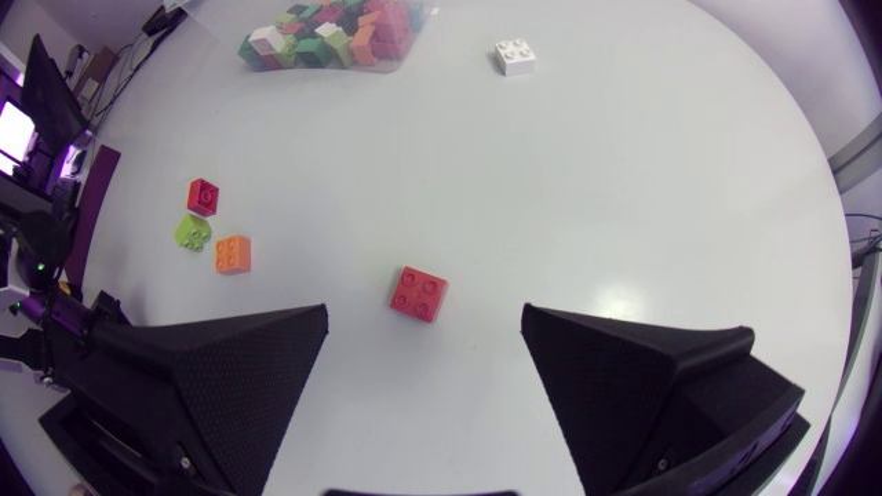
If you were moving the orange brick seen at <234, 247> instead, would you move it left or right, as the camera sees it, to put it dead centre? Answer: right
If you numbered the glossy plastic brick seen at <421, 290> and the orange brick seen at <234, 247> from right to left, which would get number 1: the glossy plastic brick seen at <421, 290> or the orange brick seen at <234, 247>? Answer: the glossy plastic brick
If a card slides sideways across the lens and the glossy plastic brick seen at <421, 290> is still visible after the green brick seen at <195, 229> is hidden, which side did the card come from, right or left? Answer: left
